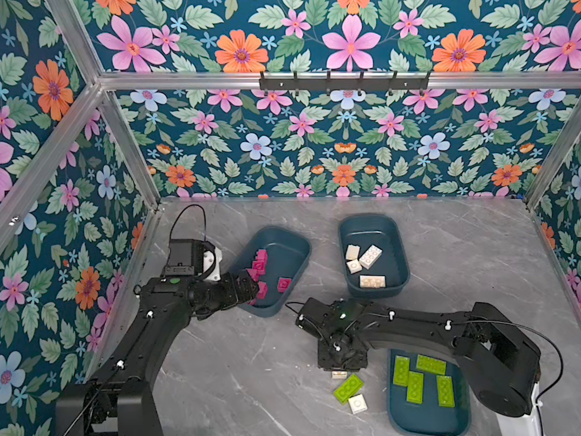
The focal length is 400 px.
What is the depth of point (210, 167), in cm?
116.5
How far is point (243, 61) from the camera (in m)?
0.92
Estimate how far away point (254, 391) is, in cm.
86.7
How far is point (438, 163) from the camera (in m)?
1.16
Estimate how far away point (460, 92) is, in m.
1.00
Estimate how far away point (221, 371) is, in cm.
89.3
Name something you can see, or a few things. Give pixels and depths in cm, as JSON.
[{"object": "green long brick", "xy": [402, 370], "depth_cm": 88.4}, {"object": "green long brick", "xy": [353, 383], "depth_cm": 87.0}, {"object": "green long brick", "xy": [415, 384], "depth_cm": 86.1}, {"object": "black bracket on rail", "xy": [328, 85], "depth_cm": 93.3}, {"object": "white small brick", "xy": [357, 404], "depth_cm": 83.7}]
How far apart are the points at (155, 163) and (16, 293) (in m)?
0.54
